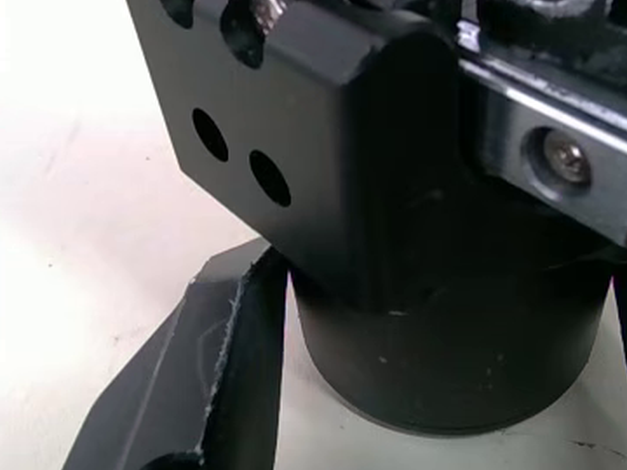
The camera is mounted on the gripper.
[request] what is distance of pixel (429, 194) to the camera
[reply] 63 millimetres
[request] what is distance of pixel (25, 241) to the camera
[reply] 136 millimetres
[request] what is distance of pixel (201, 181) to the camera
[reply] 79 millimetres
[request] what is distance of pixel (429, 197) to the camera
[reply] 64 millimetres
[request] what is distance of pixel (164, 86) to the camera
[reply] 75 millimetres
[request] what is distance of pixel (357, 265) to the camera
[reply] 66 millimetres
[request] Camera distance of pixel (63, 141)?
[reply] 157 millimetres
